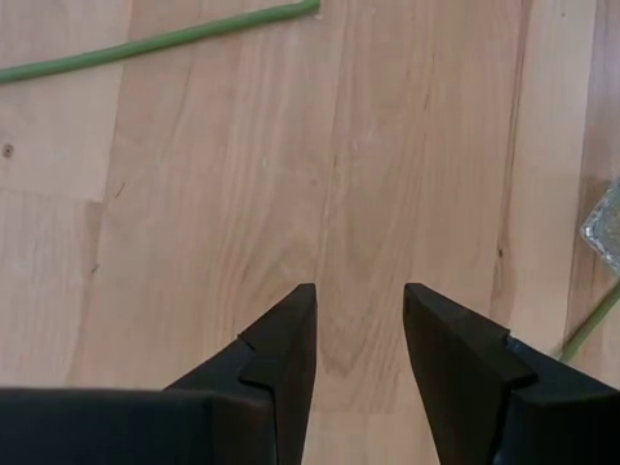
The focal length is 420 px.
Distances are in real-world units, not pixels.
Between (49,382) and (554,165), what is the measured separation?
0.262 metres

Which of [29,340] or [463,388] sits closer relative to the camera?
[463,388]

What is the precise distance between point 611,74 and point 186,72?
229mm

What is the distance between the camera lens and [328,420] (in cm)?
19.5

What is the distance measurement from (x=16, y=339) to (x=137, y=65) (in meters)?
0.123

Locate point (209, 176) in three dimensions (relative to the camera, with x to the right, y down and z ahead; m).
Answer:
(-0.044, -0.025, 0.186)

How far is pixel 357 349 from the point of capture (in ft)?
0.649

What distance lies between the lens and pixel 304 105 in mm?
195

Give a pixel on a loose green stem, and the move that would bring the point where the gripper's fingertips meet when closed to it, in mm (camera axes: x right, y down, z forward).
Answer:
(590,323), offset (142, 30, 115)

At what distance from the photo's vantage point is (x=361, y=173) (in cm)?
20.0

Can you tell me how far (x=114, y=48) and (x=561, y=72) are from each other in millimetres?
224

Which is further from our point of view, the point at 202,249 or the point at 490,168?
the point at 490,168

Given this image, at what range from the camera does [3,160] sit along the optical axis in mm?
170

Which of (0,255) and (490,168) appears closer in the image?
(0,255)

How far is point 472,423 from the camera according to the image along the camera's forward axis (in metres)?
0.069

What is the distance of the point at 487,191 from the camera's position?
0.699ft

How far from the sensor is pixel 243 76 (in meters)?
0.189

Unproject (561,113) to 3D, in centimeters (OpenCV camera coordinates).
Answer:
(13.7, -6.5, 22.3)
